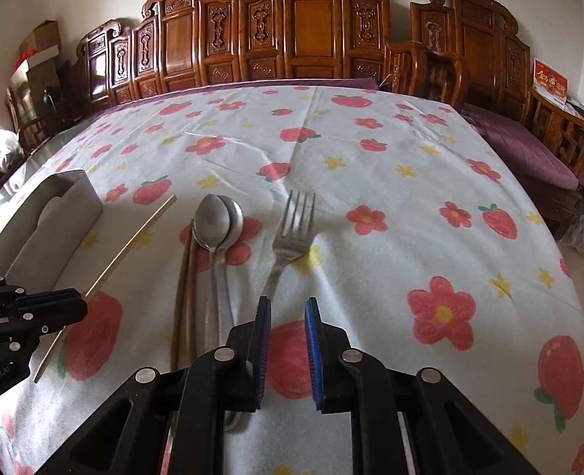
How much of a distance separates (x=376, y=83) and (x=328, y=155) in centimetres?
95.0

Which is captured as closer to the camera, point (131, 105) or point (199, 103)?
point (199, 103)

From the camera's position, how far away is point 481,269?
0.546 feet

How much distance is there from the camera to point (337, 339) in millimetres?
91

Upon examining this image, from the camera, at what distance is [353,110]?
15.61 inches

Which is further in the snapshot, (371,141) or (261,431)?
(371,141)

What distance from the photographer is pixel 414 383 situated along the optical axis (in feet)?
0.213

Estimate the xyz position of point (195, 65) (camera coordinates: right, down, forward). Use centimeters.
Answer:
(-49.7, -89.3, 104.6)

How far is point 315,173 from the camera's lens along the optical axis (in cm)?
25.8

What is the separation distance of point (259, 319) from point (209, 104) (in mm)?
510

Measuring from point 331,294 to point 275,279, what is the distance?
0.039 metres

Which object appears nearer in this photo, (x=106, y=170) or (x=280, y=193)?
(x=280, y=193)

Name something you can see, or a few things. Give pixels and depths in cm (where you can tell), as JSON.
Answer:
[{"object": "purple cushion", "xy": [527, 149]}, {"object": "flowered tablecloth", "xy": [414, 195], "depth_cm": 23.0}]

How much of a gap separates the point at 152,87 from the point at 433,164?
151.1cm

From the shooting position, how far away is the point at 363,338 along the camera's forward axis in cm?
14.1

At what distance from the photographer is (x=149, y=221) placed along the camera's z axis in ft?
0.723

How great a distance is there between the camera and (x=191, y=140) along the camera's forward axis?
1.121ft

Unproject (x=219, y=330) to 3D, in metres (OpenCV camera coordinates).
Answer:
(-0.045, 0.057, 0.148)
